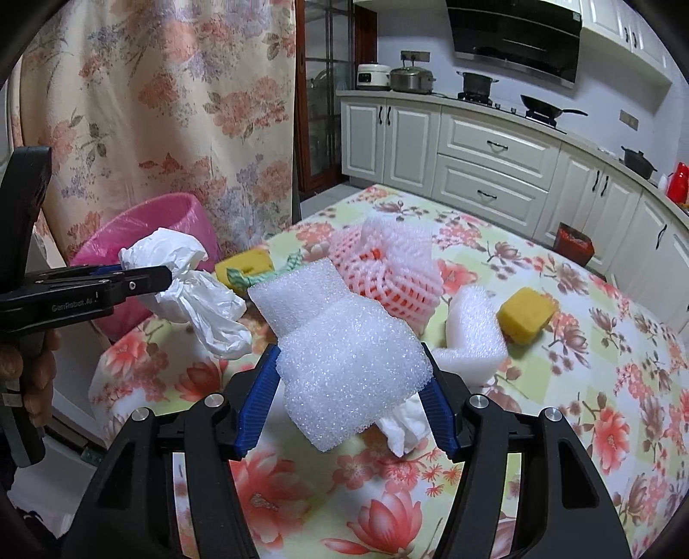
Input: In this picture, how far from the camera is point x=485, y=77 (inches)? Roughly is fine. Reply in plain English.
Output: Point x=485, y=77 is at a depth of 44 in.
Input: Range to the foam block at x=344, y=357 (inches)? Roughly is fine. Reply in plain English.
Output: In camera coordinates, the foam block at x=344, y=357 has a depth of 4 in.
Input: Find the depth of point x=311, y=487. Answer in inches. Roughly is fine. Reply in plain English.
Output: The depth of point x=311, y=487 is 6 in.
